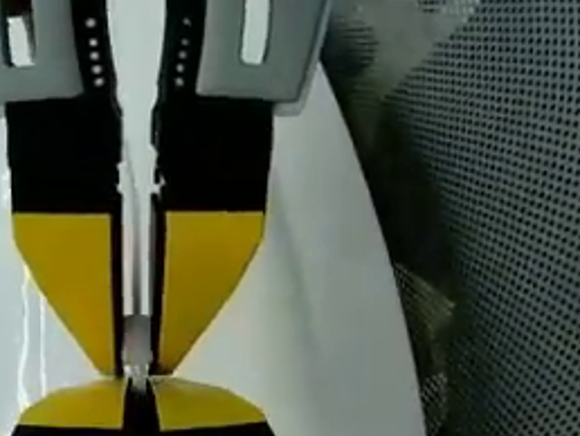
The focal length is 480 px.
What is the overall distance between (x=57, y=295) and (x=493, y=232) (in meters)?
0.17

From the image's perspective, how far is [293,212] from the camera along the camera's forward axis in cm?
22.7

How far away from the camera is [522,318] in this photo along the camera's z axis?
17.4 cm

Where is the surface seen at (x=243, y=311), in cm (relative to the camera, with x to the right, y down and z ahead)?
(-1.9, 4.1, 20.7)

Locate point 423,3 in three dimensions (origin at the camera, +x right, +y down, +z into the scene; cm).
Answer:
(7.1, -9.7, 20.7)

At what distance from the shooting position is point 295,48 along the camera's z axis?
0.330 ft

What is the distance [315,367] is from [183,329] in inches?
3.68

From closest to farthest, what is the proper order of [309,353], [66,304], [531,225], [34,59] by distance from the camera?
[34,59] → [66,304] → [531,225] → [309,353]

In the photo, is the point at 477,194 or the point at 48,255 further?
the point at 477,194

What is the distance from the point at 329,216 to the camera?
0.739 ft

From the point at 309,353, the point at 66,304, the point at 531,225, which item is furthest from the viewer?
the point at 309,353

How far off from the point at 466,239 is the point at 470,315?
3.3cm

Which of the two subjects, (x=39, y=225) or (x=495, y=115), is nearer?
(x=39, y=225)

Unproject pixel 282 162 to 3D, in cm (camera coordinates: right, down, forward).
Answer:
(-0.4, -2.7, 23.9)

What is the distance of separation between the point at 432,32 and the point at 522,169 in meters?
0.08

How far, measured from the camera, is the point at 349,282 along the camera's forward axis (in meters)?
0.21

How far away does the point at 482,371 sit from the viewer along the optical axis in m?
0.19

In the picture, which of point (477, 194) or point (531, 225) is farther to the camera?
point (477, 194)

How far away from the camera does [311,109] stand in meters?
0.25

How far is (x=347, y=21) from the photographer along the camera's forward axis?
10.35 inches

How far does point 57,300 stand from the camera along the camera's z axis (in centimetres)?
10.4

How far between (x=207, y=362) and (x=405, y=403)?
0.285 ft

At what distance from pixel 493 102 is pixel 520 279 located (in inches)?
2.80
